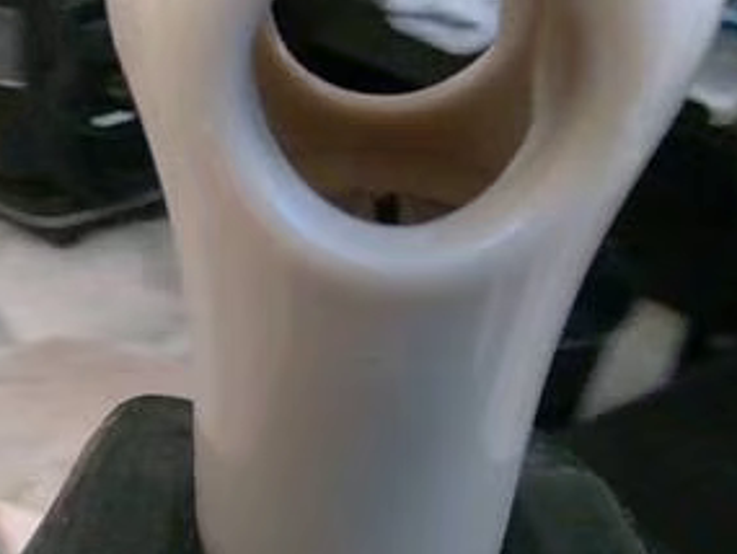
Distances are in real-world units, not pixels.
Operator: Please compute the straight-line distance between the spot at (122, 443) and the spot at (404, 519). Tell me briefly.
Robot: About 2.6 cm, straight-line.
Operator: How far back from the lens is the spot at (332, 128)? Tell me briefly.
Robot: Looks like 6.7 cm.
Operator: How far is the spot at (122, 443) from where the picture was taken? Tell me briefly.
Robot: Roughly 7.7 cm from the viewpoint.
